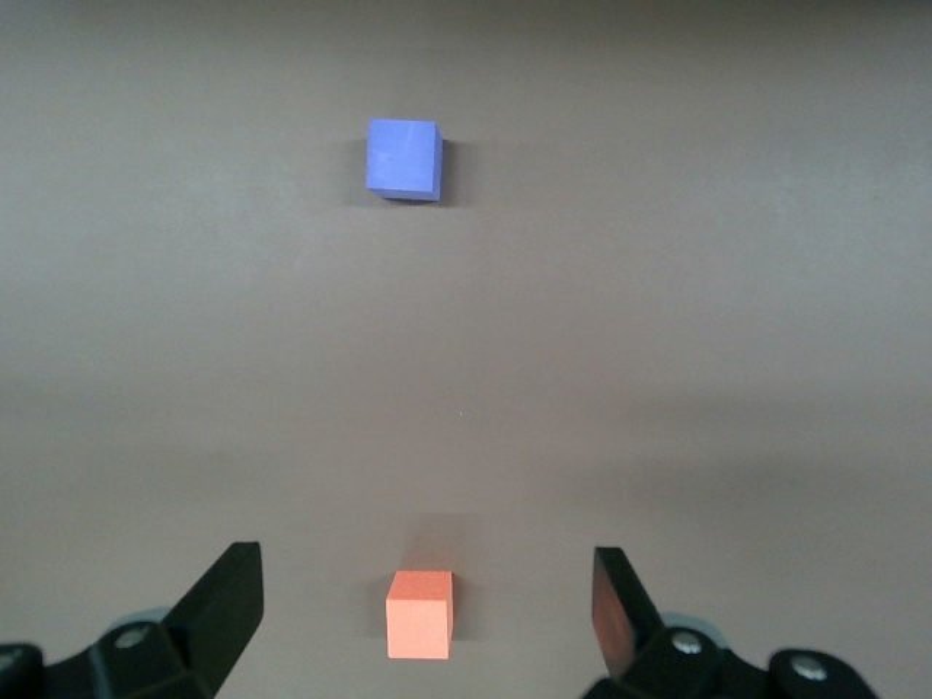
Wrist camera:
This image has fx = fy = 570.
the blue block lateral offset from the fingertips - Left 4.2cm
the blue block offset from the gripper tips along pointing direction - 35.5cm
